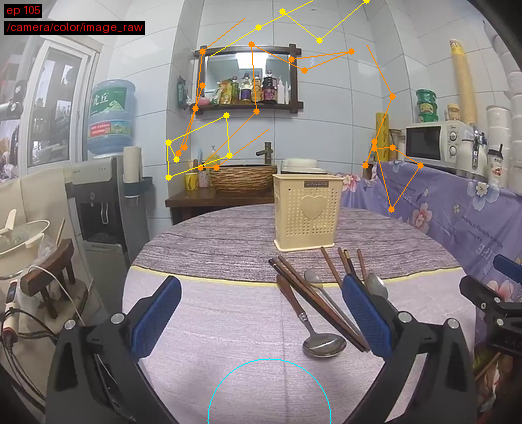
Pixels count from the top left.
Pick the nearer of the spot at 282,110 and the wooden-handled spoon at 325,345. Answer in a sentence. Depth-wise, of the spot at 282,110 and the wooden-handled spoon at 325,345, the nearer is the wooden-handled spoon at 325,345.
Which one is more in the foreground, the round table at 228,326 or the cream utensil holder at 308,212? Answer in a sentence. Between the round table at 228,326 and the cream utensil holder at 308,212, the one that comes first in depth is the round table.
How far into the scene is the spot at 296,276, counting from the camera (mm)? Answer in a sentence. From the lens, the spot at 296,276 is about 328 millimetres away.
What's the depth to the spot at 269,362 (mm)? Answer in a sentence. The photo places the spot at 269,362 at a depth of 171 millimetres.
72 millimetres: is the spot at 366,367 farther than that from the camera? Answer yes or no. yes
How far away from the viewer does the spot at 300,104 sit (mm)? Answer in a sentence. The distance between the lens and the spot at 300,104 is 1209 millimetres.
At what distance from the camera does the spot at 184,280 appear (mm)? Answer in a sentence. Seen from the camera, the spot at 184,280 lies at a depth of 315 millimetres.
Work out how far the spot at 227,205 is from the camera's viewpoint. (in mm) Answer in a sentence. The distance between the camera and the spot at 227,205 comes out to 967 millimetres.
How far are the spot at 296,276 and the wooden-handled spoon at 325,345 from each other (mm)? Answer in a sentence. Measured in 3D, the distance from the spot at 296,276 to the wooden-handled spoon at 325,345 is 156 millimetres.
